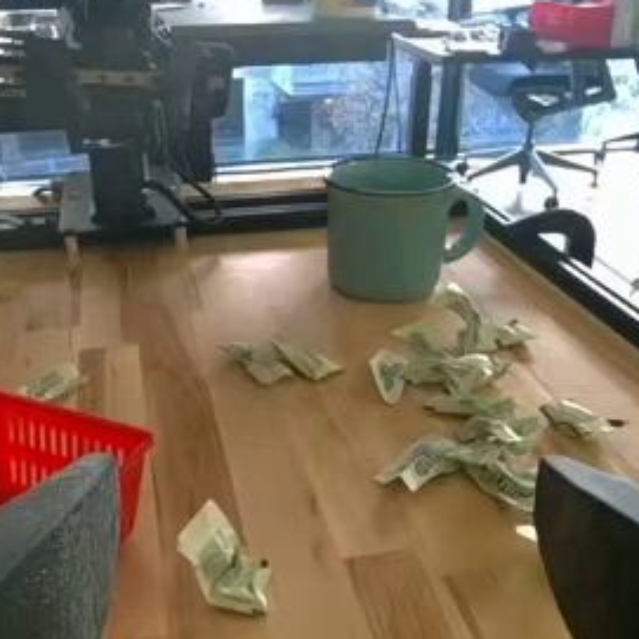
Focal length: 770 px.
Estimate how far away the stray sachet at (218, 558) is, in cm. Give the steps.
Actual size ≈ 5.4 cm
Endpoints: (188, 523), (263, 612)
Size in the image = sqrt((263 - 188)^2 + (612 - 523)^2) = 116 px
Depth = focal length * actual size / size in the image = 770 * 5.4 / 116 = 35.8 cm
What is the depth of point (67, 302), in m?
0.649
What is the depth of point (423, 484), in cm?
43.7
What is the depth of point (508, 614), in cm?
35.5
